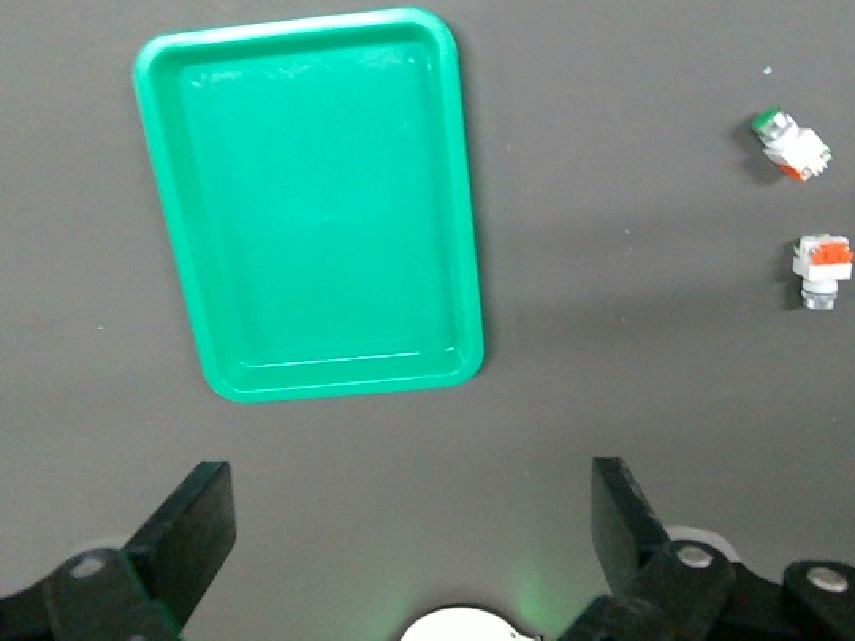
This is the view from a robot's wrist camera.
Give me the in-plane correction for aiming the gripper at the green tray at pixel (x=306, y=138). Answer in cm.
left: 11.8 cm; up: 14.2 cm
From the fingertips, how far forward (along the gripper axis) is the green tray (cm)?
approximately 38.5 cm
